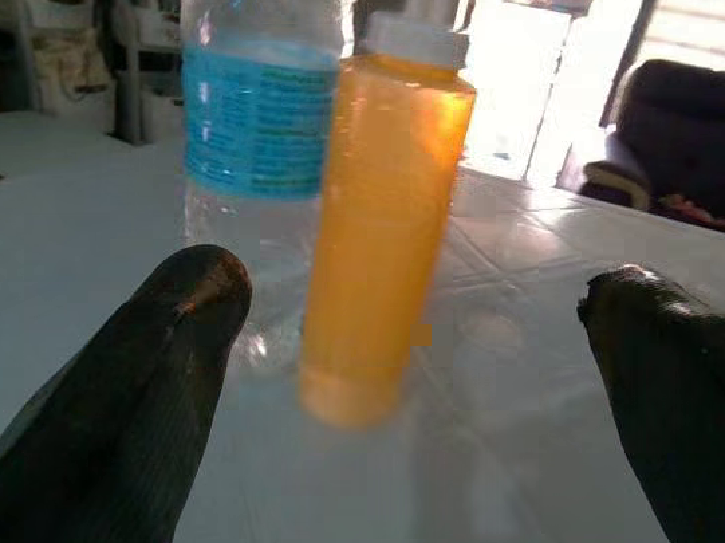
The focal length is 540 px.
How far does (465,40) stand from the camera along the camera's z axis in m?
0.173

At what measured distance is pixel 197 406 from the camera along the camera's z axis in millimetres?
78

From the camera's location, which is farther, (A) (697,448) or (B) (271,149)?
(B) (271,149)

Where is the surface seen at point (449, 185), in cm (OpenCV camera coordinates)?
(3.1, -3.0, 18.9)

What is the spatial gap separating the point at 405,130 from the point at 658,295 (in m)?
0.102

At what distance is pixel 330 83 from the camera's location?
0.616ft

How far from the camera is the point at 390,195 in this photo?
0.178m

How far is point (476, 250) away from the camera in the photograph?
428 millimetres

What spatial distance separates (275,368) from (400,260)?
8.3 cm

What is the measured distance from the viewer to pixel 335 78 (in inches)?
7.39

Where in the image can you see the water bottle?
[253, 113]

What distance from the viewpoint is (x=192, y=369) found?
2.96 inches

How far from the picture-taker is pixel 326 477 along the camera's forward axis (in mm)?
199

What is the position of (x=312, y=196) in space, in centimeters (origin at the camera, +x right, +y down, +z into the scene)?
(-1.9, -2.9, 20.6)

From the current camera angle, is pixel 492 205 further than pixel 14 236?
Yes

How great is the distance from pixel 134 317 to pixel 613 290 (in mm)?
76

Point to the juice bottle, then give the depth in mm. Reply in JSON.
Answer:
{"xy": [387, 207], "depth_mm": 180}

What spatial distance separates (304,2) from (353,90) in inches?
1.27
